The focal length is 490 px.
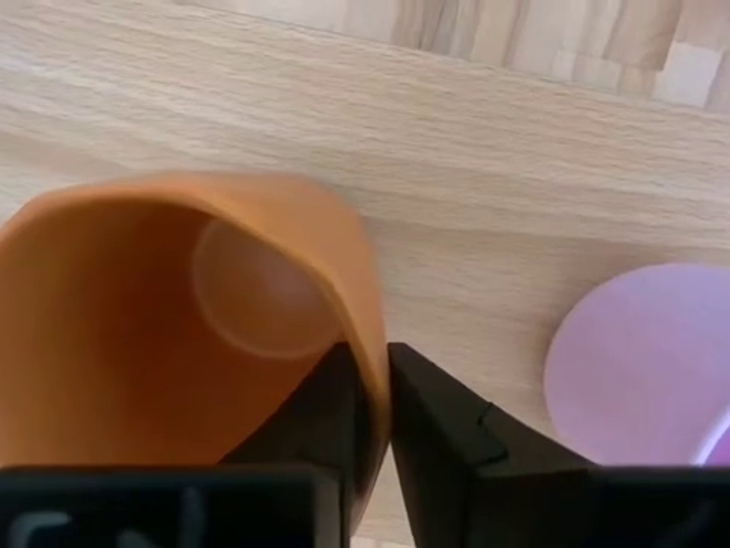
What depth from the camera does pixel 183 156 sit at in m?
0.17

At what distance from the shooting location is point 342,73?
0.565 feet

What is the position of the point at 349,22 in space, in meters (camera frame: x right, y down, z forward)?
(-0.007, -0.109, 0.213)

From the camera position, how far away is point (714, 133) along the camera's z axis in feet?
0.60

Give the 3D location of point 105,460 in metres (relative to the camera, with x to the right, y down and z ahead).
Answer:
(-0.058, 0.042, 0.106)

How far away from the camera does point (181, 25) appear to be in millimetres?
167

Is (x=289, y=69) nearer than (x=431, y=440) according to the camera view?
No

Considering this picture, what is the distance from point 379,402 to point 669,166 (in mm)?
156

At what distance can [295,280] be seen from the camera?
171 millimetres

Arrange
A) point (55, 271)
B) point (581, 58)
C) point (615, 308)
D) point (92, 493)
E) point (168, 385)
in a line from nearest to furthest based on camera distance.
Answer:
1. point (92, 493)
2. point (55, 271)
3. point (168, 385)
4. point (615, 308)
5. point (581, 58)

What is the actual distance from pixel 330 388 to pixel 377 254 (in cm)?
10.6

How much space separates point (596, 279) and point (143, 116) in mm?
176

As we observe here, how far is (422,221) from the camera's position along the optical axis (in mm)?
181

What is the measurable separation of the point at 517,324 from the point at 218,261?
11.3 cm

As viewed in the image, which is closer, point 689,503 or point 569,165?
point 689,503

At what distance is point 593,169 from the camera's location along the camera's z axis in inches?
7.14

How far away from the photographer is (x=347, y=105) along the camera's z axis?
17.4cm

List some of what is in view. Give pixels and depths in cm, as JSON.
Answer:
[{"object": "light purple mug", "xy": [700, 382], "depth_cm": 11.8}]
